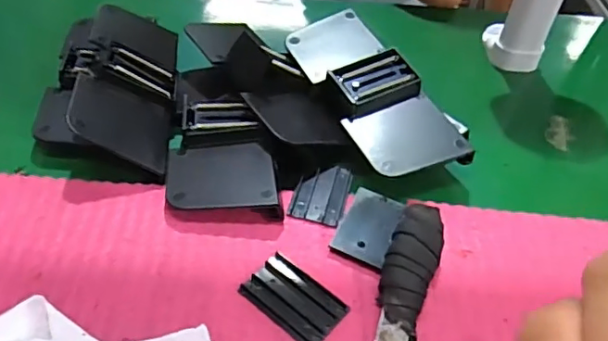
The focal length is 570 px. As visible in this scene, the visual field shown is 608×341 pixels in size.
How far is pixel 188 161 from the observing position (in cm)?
38.7

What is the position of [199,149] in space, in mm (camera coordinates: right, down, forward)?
(-72, -14, 393)

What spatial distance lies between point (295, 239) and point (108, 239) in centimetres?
11.5

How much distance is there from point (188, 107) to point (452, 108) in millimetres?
229

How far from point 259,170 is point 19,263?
156 mm

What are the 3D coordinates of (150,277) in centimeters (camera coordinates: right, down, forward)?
(-9.0, 6.3, 33.5)

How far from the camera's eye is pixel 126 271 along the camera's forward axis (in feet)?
1.107

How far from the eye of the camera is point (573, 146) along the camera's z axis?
0.458 meters

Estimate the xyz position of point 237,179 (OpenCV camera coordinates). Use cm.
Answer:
(-4.4, 0.6, 37.6)

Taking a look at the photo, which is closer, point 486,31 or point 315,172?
point 315,172

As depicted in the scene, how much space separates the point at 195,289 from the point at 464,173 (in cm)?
21.6

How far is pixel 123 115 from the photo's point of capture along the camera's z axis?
395 millimetres

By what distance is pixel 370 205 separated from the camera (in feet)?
1.238

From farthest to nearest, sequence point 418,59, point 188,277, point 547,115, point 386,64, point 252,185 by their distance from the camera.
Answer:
point 418,59 > point 547,115 > point 386,64 > point 252,185 > point 188,277

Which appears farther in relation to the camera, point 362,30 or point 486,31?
point 486,31

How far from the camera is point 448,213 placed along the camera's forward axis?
380 millimetres

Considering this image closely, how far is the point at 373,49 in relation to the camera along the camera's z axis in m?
0.450

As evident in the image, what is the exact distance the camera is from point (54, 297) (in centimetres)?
31.9

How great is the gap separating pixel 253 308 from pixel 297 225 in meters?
0.064

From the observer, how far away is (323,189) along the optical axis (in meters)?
0.388

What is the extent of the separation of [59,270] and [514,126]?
0.359 m

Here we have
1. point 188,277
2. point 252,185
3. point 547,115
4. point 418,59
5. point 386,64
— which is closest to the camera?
point 188,277

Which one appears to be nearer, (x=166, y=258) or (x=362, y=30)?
(x=166, y=258)
